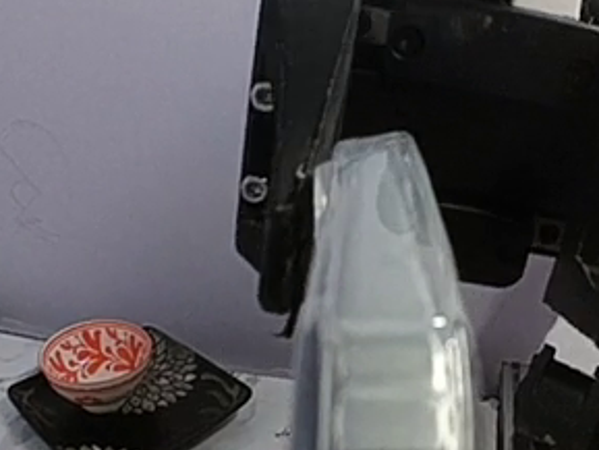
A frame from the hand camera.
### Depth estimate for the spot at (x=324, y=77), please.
Roughly 130 millimeters from the viewpoint.

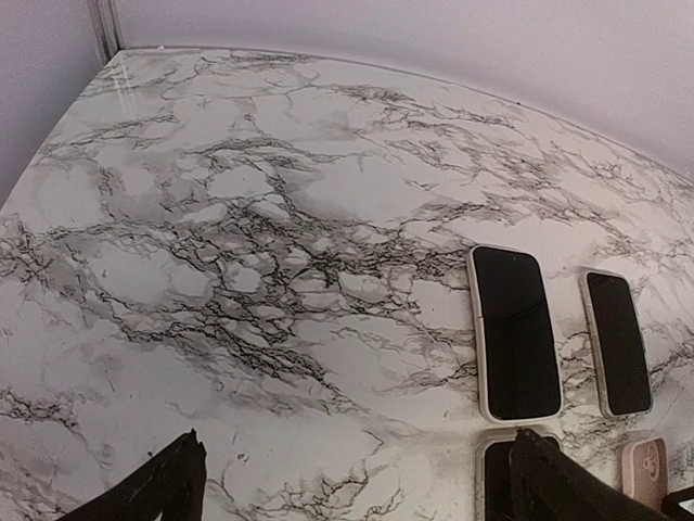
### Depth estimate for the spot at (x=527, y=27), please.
Roughly 392 millimeters from the viewpoint.

